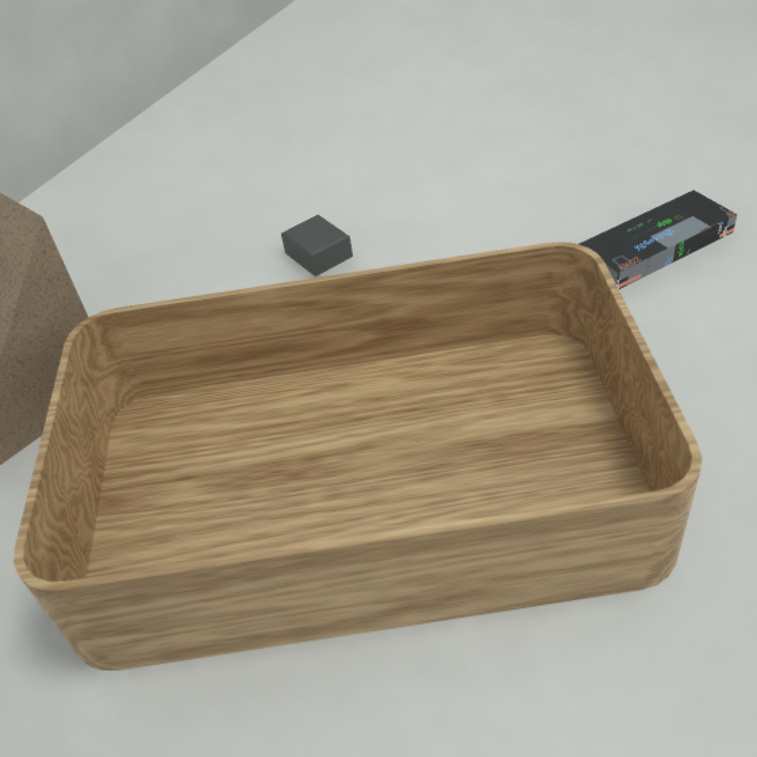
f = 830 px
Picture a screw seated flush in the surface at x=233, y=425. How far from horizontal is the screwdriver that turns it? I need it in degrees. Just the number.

90

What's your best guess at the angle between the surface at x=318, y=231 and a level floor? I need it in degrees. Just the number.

0

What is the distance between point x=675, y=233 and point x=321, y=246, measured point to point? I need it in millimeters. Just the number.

194

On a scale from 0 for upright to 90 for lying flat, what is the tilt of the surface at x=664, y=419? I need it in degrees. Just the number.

0

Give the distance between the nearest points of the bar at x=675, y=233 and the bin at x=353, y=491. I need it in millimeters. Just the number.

44

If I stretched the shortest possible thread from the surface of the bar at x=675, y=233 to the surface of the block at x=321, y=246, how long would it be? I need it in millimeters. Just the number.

127

